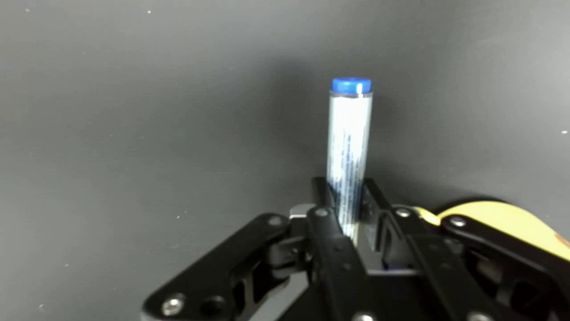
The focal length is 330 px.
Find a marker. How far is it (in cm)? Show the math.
Position in the image: (349, 138)
Edge pixels: (327, 156), (365, 160)
Size in pixels = √((365 - 327)² + (160 - 156)²) = 38 px
Actual size ≈ 1.8 cm
Depth = focal length · actual size / size in pixels = 330 · 1.8 / 38 = 15.6 cm
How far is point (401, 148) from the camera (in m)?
0.195
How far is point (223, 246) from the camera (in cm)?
10.6
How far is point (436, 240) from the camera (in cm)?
10.2
